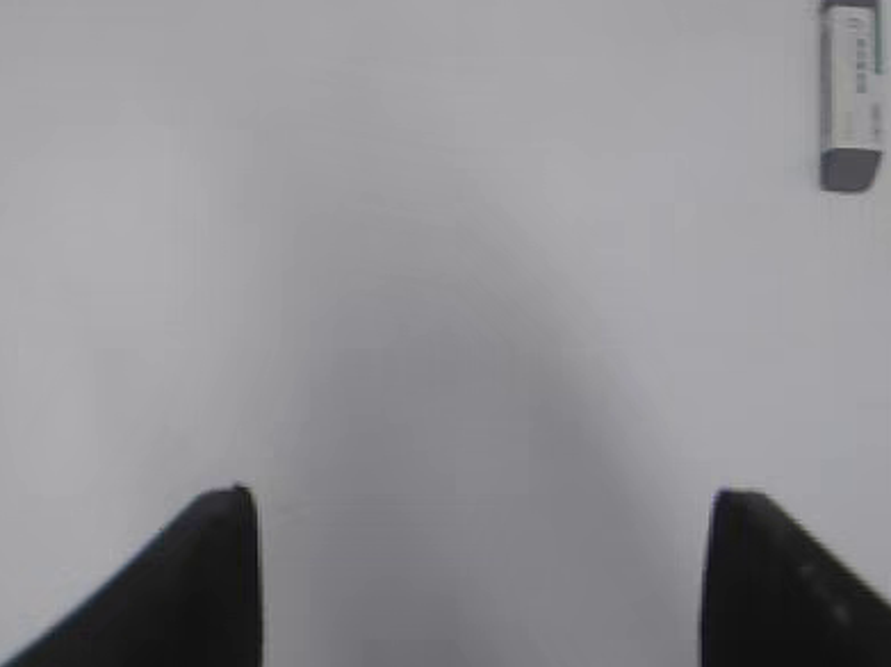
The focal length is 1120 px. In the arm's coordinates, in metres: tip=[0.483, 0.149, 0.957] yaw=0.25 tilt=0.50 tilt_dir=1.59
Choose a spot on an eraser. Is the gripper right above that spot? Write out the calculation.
Eraser: at (853, 71)
Where the gripper would land: (381, 483)
Gap right in the image ≈ 0.137 m
Gap up in the image ≈ 0.121 m
Image right, in the arm's axes = (cos(yaw), sin(yaw)) = (cos(0.25), sin(0.25)) = (0.969, 0.247)
Image up, in the arm's axes = (-sin(yaw), cos(yaw)) = (-0.247, 0.969)
Move = gap right · image right + gap up · image up = 0.137 · (0.969, 0.247) + 0.121 · (-0.247, 0.969) = (0.103, 0.151) m
New position = tip + move = (0.483, 0.149) + (0.103, 0.151) = (0.586, 0.300) m
Length of the move = √(0.103² + 0.151²) = 0.183 m
Lined up (within 0.02 m)? 0.183 ≥ 0.02, so no
